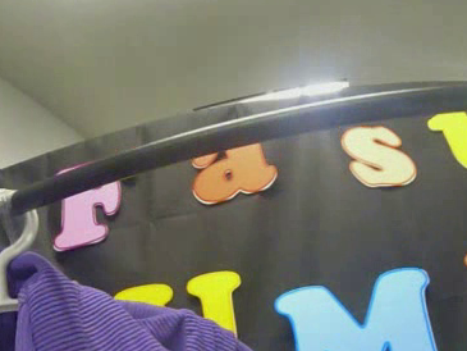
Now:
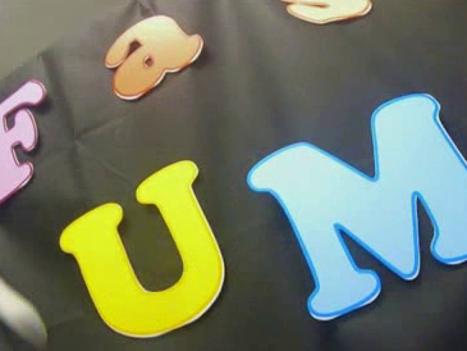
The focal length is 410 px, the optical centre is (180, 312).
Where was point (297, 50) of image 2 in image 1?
[345, 202]
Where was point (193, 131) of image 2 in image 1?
[246, 248]
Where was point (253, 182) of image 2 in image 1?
[278, 305]
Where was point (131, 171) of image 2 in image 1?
[188, 264]
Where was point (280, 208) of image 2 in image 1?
[291, 329]
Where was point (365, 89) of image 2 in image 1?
[382, 251]
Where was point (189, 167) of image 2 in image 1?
[234, 277]
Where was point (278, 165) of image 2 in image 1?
[299, 299]
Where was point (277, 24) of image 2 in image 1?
[338, 173]
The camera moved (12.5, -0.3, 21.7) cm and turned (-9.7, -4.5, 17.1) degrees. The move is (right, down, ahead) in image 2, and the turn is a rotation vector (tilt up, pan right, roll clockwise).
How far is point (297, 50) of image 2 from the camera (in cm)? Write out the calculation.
In image 1: (345, 202)
Lens distortion: too large to triangulate
Depth ~ 55.2 cm
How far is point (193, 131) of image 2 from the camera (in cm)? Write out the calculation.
In image 1: (246, 248)
Lens distortion: too large to triangulate
Depth ~ 65.6 cm
